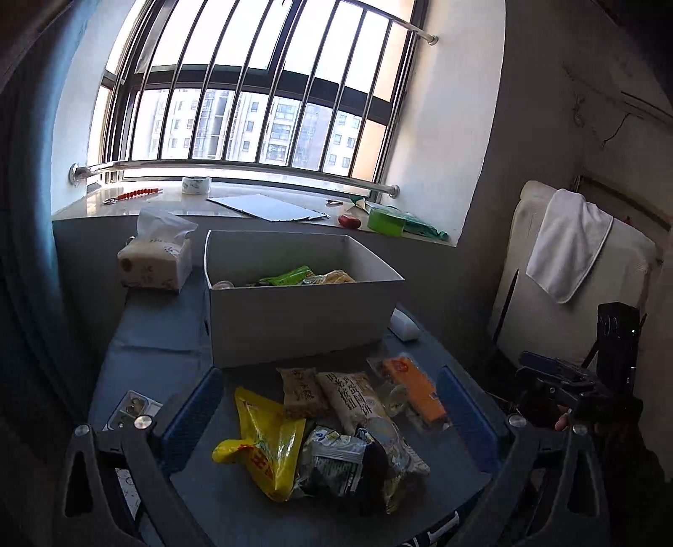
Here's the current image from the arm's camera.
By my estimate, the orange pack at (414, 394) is 32.4cm from the camera.
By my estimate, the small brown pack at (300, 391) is 28.6cm from the camera.
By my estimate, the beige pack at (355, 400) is 26.4cm from the camera.
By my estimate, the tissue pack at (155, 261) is 37.6cm from the camera.
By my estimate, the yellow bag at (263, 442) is 19.7cm from the camera.
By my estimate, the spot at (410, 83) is 88.8cm from the camera.
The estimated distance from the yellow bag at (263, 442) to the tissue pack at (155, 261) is 35.8cm.
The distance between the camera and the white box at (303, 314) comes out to 32.0cm.
